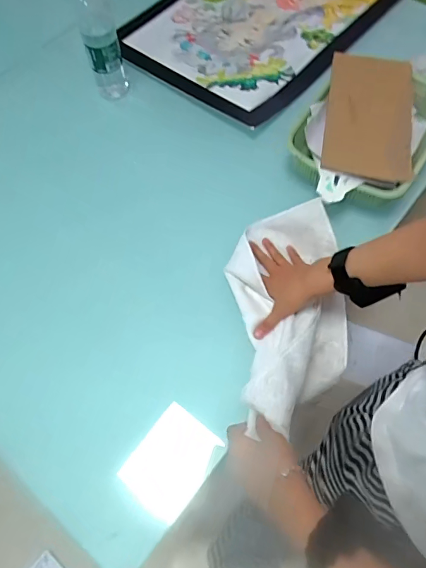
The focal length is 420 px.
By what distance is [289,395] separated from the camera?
52.7 cm

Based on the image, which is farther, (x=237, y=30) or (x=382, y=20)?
(x=382, y=20)

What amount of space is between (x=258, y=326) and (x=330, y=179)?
26.4 centimetres

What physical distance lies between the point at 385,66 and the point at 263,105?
245 mm

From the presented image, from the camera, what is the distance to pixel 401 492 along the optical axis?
1.445 feet

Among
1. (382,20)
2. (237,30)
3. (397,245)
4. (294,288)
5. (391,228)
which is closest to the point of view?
(397,245)

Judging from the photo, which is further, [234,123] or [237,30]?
[237,30]

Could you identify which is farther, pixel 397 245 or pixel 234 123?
pixel 234 123

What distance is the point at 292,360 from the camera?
0.545 metres

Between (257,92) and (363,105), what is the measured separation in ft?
0.705

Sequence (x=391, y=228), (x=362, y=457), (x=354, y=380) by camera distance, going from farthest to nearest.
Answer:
(x=354, y=380) → (x=391, y=228) → (x=362, y=457)

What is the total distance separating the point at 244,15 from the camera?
105.7 cm

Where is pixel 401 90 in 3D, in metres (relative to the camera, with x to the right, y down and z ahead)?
(0.374, -0.386, 0.847)

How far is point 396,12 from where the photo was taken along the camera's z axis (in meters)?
1.152

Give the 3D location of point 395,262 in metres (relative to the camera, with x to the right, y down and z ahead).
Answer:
(0.193, -0.023, 0.454)

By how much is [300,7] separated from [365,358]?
1.001 metres

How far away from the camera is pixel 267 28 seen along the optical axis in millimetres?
1025

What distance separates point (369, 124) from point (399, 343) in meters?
0.683

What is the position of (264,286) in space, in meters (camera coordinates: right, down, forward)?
(0.080, 0.003, 0.667)

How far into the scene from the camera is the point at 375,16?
44.94 inches

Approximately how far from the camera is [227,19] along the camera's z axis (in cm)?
106.2

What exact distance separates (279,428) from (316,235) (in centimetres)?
32.4

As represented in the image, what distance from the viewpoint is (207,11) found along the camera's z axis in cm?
107.5
